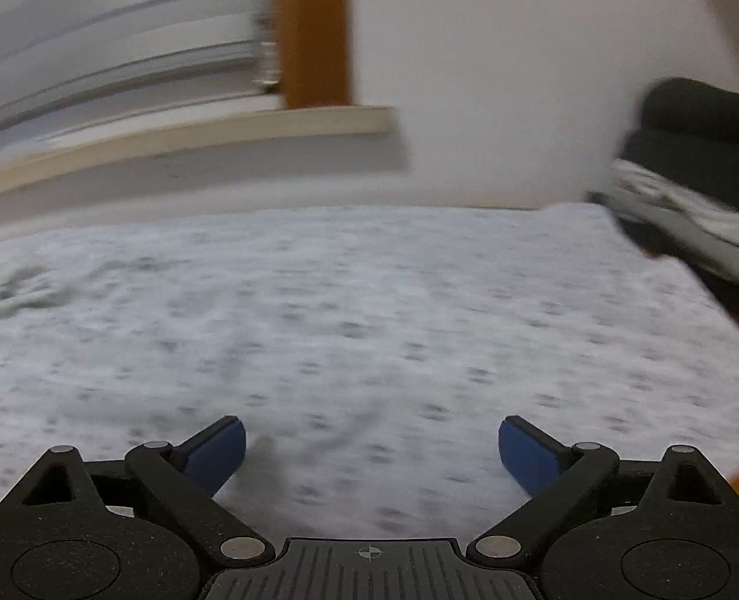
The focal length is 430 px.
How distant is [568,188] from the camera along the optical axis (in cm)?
47.2

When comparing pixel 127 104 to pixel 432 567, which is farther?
pixel 127 104

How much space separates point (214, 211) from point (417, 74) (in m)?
0.27

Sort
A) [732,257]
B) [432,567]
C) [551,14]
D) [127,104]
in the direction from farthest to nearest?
[127,104], [551,14], [732,257], [432,567]

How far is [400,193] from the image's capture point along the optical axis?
468mm

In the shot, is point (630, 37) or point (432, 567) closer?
point (432, 567)

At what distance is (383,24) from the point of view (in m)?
0.38

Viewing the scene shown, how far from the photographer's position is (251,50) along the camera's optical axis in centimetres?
44.6

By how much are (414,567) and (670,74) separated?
0.62m

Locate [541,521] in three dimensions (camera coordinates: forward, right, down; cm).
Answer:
(6.1, 2.8, 3.6)

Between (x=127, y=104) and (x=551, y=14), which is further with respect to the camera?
(x=127, y=104)

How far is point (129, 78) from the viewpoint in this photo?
44.3 cm

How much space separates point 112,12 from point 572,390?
2.053 feet

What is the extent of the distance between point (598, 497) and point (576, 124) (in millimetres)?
478

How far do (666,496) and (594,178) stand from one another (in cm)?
50.0

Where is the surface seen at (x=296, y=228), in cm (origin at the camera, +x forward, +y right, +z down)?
(37.2, -6.3, -6.2)

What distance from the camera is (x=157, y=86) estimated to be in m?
0.46

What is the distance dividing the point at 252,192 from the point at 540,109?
33.0 cm

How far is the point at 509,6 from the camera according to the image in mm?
373

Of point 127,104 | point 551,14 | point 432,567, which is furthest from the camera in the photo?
point 127,104

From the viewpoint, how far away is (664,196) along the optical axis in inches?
13.85

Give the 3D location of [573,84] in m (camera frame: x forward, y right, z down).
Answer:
(0.413, 0.229, -0.245)

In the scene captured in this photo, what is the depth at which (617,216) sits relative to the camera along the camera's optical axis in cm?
40.3
